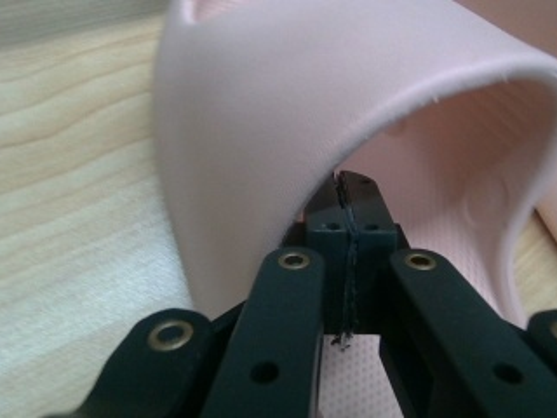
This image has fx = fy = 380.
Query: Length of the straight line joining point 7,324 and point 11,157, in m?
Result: 0.055 m
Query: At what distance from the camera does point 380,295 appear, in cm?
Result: 8.1 cm
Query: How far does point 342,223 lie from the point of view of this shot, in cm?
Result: 8.4 cm
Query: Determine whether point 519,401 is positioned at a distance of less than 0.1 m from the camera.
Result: Yes
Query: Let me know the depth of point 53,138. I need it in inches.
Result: 5.5 in
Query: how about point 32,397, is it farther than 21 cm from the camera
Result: No
